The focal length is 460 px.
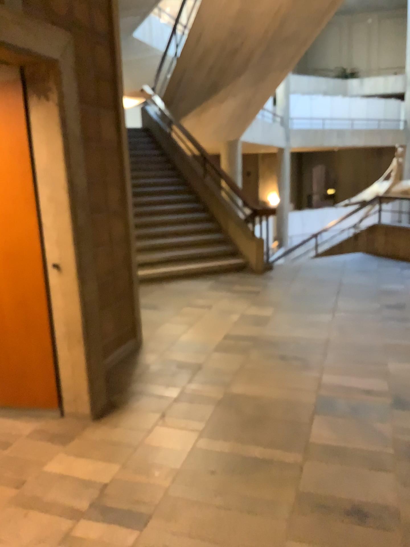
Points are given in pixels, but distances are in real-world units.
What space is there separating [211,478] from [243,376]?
1.15 m

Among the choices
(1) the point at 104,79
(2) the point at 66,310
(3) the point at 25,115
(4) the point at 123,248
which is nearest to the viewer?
(3) the point at 25,115

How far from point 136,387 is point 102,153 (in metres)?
1.72

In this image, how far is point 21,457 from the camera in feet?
8.33

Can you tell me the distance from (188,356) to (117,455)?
132 cm

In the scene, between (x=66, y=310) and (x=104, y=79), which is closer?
(x=66, y=310)

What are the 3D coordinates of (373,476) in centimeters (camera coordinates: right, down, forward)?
(82, 101, 225)

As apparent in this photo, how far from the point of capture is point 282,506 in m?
2.08

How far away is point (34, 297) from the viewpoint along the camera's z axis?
2.79m

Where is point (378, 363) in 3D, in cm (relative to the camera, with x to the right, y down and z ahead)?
(131, 72, 348)

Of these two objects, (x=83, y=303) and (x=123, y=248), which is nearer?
(x=83, y=303)

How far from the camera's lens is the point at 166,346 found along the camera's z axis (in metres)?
4.01

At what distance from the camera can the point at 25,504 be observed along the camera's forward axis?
2.17 meters

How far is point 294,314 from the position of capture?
184 inches

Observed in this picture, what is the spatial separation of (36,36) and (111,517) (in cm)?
230

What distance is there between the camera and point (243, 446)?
254 centimetres

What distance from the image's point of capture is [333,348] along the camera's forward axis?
379 cm

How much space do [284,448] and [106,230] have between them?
206 centimetres

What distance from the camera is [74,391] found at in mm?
2877

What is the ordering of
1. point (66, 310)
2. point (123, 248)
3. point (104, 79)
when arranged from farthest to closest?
point (123, 248), point (104, 79), point (66, 310)

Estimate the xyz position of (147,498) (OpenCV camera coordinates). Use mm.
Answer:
(-267, 1084, 2180)

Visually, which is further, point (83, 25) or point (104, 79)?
point (104, 79)

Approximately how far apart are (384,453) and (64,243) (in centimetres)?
209
